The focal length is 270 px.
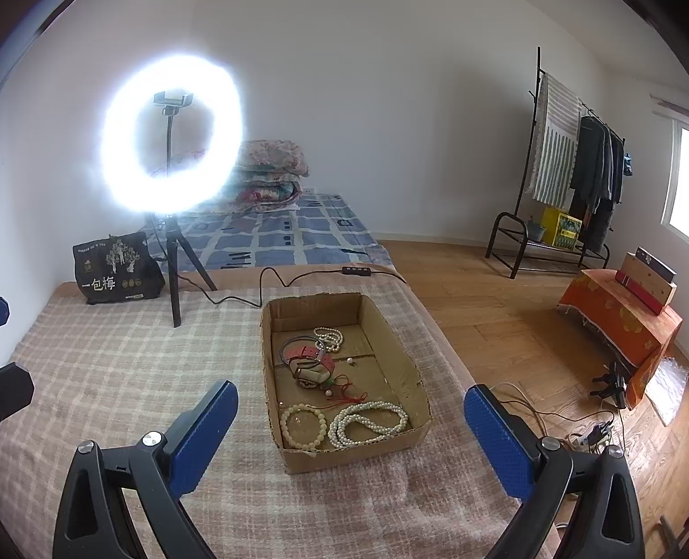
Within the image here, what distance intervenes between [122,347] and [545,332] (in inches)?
61.53

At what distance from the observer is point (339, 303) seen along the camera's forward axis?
1.502ft

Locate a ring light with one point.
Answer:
(171, 136)

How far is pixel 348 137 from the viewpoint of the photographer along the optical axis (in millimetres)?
1532

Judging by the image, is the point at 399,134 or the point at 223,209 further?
the point at 399,134

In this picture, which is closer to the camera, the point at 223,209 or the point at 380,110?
the point at 223,209

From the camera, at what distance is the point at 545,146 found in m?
1.296

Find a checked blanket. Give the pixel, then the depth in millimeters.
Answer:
(124,371), 316 millimeters

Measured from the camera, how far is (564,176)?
141.8 cm

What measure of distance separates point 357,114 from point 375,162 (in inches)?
13.24

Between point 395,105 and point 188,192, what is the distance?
1546 mm

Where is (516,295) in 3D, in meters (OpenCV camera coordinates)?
(1.003, 0.073, 1.380)

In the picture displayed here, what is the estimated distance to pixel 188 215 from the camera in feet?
3.607

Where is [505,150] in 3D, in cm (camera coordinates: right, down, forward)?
(122.9, -103.0, 168.2)

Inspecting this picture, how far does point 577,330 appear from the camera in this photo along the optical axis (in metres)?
1.093

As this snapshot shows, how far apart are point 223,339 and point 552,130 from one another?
211.7cm

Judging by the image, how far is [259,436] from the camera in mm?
275

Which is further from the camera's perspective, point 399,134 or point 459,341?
point 399,134

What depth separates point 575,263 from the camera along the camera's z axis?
213.6cm
